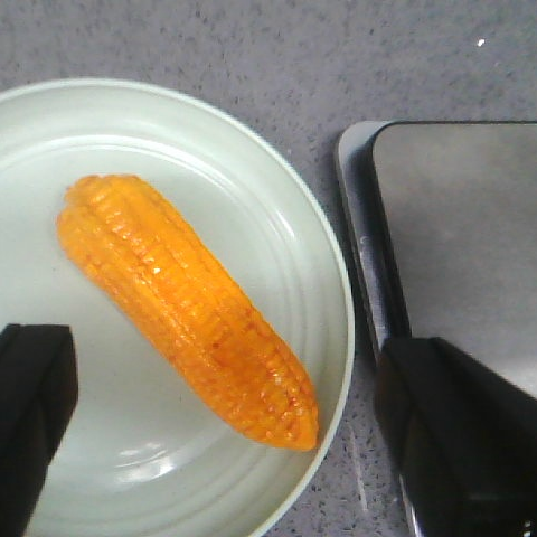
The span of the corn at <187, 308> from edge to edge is 4.0 cm.
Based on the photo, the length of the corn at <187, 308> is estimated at 13.7 cm.
